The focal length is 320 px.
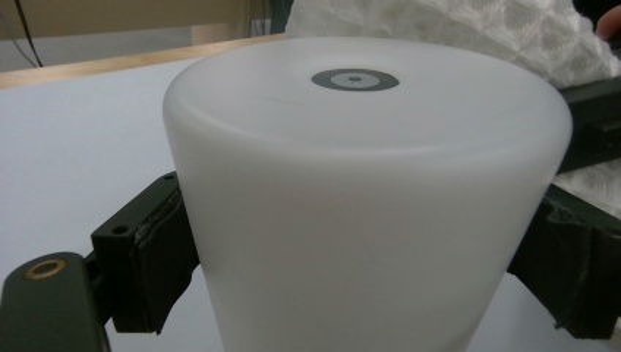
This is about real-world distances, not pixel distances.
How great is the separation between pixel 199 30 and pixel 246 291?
1.85 m

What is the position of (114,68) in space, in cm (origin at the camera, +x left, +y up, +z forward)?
(23.1, 12.7, 37.2)

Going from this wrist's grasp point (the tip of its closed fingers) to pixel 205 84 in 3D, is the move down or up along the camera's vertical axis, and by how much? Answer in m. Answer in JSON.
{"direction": "up", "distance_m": 0.020}

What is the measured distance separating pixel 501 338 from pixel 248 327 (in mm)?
167

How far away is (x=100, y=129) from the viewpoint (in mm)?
262

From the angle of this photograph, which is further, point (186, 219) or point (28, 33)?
point (28, 33)

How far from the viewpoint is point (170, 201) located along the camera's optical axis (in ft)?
0.26

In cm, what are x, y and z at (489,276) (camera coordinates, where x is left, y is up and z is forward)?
(-3.5, -2.0, 6.2)

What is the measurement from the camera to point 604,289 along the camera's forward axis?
0.07 metres

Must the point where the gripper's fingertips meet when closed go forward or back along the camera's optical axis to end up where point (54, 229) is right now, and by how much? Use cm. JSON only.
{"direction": "forward", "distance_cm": 7.2}

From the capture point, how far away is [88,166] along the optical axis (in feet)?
0.75

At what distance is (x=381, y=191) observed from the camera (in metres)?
0.04

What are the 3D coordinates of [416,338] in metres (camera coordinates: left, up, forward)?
(-0.022, -0.033, 0.065)

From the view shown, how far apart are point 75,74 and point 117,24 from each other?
1.27 metres

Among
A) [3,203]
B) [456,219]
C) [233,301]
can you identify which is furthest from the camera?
[3,203]

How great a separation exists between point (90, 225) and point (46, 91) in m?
0.19

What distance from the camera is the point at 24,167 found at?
0.713ft

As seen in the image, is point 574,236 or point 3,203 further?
point 3,203

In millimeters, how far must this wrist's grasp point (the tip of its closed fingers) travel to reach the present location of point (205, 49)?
414

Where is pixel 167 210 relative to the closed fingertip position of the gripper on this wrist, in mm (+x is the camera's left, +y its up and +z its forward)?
(44, -6, -36)

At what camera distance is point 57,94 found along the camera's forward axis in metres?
0.29

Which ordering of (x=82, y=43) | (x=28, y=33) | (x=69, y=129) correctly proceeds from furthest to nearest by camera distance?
(x=82, y=43), (x=28, y=33), (x=69, y=129)

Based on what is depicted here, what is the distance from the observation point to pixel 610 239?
0.06m

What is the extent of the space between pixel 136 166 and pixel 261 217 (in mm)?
221

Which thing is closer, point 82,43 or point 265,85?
point 265,85

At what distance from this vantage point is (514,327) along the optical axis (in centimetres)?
17.9

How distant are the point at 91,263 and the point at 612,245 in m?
0.11
